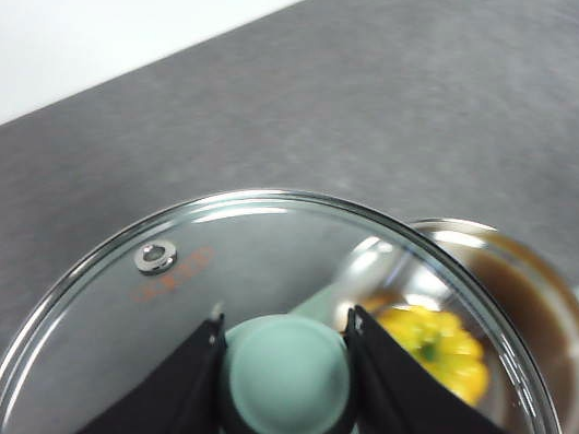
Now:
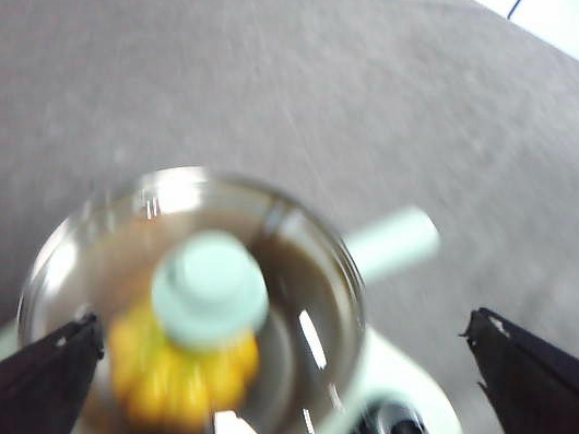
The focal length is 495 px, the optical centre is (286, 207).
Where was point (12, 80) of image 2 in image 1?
[262, 113]
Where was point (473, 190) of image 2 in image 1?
out of view
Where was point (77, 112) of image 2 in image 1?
[310, 143]
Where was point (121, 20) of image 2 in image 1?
[345, 64]
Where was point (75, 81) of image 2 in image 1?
[309, 117]
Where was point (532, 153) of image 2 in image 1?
out of view
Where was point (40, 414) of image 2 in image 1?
on the gripper
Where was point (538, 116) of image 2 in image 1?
out of view
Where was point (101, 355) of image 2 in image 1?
on the gripper
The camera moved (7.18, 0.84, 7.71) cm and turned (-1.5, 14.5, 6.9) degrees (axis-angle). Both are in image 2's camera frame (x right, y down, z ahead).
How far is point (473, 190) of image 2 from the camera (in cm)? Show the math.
Same point in image 1: out of view, so can't triangulate
Depth ≈ 50.6 cm
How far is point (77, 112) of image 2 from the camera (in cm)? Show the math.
Same point in image 1: (310, 143)
Lens distortion: small
Corrected for the turn = (310, 143) rotated by (1.5, -14.5, -6.9) degrees = (174, 133)
Disparity in x = 174 − 77 = 97 px
Pixels from centre = 174 − 286 = -112 px
Depth = (focal length × move right − pixels from centre × move ahead) ÷ disparity = (495 × 7.18 − (-112) × 7.71) ÷ 97 = (3554.1 − (-863.52)) ÷ 97 = 4417.62 ÷ 97 = 45.5 cm
